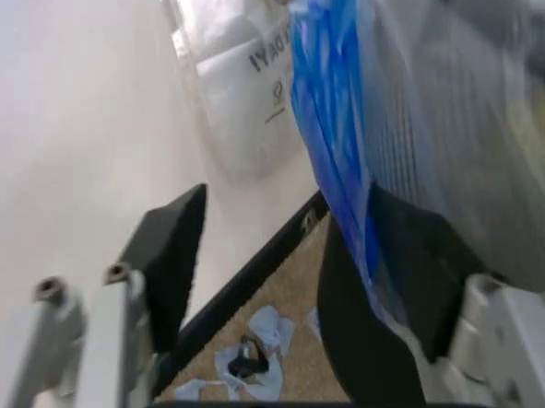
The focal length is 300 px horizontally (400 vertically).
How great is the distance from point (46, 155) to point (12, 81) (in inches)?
1.93

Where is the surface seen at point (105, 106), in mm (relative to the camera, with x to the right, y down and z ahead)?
(-156, -69, 275)

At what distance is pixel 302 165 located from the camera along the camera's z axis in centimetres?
50.6

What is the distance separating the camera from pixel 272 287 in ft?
1.646

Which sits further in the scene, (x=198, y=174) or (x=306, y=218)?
(x=306, y=218)

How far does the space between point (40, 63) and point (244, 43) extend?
0.176m

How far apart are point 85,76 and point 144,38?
0.196 feet

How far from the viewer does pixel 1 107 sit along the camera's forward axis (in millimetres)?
225

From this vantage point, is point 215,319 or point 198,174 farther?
point 215,319

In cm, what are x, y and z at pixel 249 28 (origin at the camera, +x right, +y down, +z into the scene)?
(-2.3, -13.2, 29.9)

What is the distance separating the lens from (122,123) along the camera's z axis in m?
0.289

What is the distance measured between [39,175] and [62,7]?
0.108 m

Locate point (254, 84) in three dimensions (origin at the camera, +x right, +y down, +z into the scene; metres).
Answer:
(-0.020, -0.095, 0.317)

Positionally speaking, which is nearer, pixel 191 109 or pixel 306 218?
pixel 191 109

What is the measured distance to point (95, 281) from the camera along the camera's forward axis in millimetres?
315

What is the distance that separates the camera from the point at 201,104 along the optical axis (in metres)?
0.310

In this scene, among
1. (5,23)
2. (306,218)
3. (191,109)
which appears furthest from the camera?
(306,218)

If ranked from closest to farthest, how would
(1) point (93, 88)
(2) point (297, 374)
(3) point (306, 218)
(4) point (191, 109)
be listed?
(1) point (93, 88), (4) point (191, 109), (2) point (297, 374), (3) point (306, 218)

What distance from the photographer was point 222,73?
0.301 meters

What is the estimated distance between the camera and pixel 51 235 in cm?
27.4

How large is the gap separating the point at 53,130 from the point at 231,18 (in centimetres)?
17.7

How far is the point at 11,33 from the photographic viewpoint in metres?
0.218

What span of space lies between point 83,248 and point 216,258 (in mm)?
173
